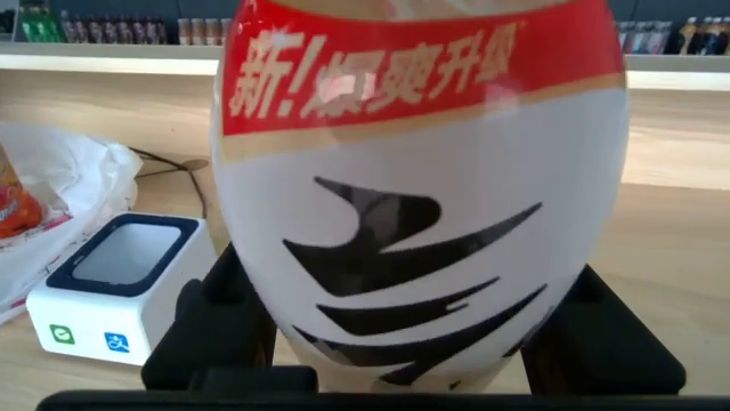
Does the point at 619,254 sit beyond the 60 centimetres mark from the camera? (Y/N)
N.

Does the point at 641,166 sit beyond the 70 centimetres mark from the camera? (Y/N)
N.

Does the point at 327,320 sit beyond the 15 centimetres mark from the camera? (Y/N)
N.

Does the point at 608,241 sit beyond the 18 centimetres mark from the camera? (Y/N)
Y.

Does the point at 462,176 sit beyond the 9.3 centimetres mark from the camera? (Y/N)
N.

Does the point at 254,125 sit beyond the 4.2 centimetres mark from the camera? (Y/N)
Y.

